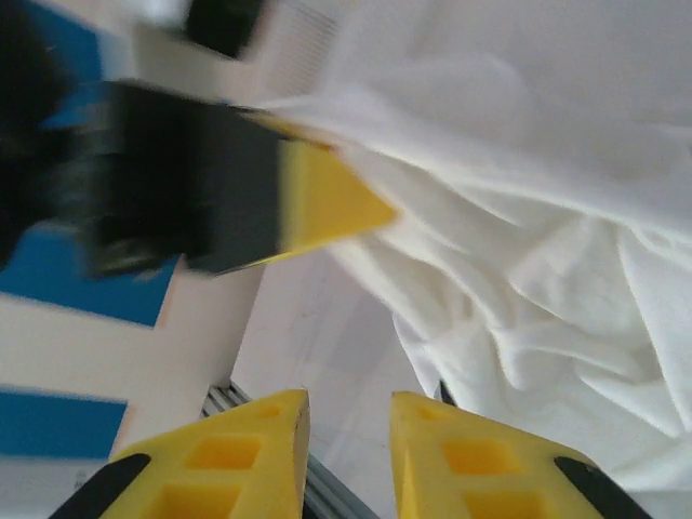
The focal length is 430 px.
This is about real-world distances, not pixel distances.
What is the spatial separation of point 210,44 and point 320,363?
0.399 metres

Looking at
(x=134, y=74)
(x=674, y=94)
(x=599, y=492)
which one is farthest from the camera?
(x=674, y=94)

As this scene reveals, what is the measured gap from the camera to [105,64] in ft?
2.067

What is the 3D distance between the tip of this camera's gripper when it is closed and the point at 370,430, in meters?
0.333

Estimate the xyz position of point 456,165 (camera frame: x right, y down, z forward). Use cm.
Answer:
(3.4, -2.8, 12.6)

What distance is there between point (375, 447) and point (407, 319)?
25.9cm

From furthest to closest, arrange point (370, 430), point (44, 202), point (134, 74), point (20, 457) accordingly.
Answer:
point (20, 457) > point (370, 430) > point (44, 202) > point (134, 74)

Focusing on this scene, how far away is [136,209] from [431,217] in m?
0.100

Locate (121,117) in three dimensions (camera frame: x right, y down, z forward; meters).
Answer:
(-0.070, -0.045, 0.132)

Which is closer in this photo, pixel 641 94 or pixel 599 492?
pixel 599 492

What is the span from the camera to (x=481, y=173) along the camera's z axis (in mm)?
125

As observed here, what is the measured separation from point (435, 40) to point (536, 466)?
0.555m

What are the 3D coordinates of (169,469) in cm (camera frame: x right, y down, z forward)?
(-2.5, 3.1, 6.1)

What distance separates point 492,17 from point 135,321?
25.31 inches

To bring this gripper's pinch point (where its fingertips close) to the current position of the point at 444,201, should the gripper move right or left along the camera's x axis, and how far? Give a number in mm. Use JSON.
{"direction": "right", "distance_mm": 32}

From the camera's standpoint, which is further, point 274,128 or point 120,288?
point 120,288

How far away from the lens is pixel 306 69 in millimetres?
763

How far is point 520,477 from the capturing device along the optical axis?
6.0cm

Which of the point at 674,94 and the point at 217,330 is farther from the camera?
the point at 217,330

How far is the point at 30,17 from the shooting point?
0.172m

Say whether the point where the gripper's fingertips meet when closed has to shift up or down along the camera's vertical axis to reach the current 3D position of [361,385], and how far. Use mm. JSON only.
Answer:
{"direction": "down", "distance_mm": 94}

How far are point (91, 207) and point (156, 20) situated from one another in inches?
2.90

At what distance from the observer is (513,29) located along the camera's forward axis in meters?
0.415

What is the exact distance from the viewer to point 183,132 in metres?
0.152

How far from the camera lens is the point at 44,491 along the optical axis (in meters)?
0.347

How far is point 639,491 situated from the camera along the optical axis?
0.724 feet

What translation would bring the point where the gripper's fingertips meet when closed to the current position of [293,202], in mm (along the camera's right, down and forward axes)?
(-17, -51, 37)
